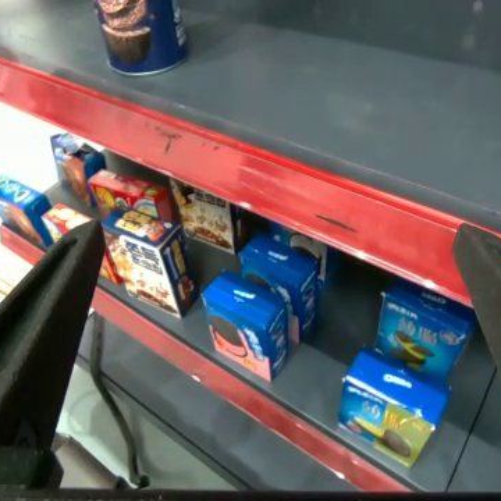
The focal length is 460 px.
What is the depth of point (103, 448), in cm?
102.9
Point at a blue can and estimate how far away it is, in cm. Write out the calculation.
Location: (142, 27)
Endpoints: (103, 37), (185, 37)
Apparent size = 185 - 103 = 82 px
Actual size ~ 6.3 cm
Depth = focal length * actual size / apparent size = 460 * 6.3 / 82 = 35.3 cm
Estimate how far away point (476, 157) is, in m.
0.257
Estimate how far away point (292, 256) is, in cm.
57.4
